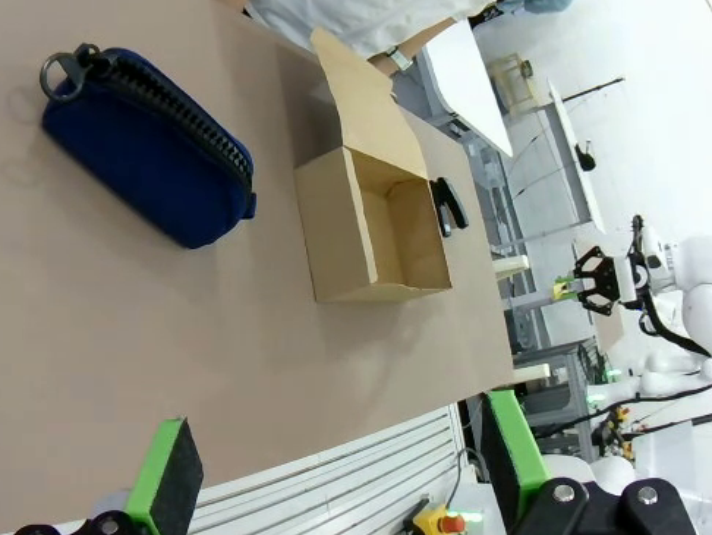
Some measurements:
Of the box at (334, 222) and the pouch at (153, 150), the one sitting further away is the box.
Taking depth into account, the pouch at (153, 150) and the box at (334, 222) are 10.9 inches apart.
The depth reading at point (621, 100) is 151.4 inches.
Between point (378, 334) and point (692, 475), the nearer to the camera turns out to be point (378, 334).
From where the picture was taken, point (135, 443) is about 16.2 inches away.
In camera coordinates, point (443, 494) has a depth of 42.3 inches.
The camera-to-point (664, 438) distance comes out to 97.0 inches.
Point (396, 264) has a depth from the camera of 34.3 inches.
